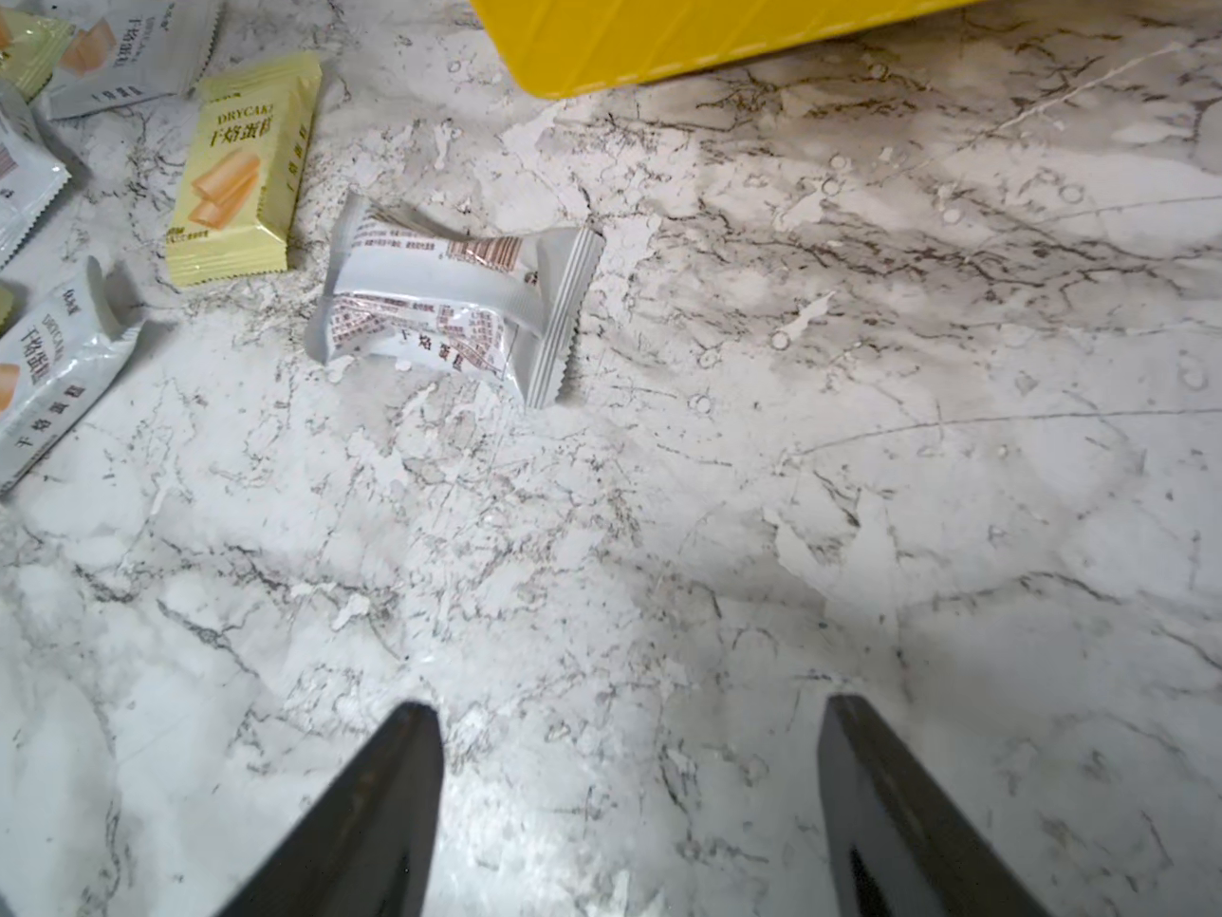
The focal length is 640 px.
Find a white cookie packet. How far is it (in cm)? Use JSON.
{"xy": [136, 56], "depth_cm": 29.3}
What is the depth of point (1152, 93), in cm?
17.3
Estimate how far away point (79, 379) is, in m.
0.233
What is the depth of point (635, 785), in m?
0.150
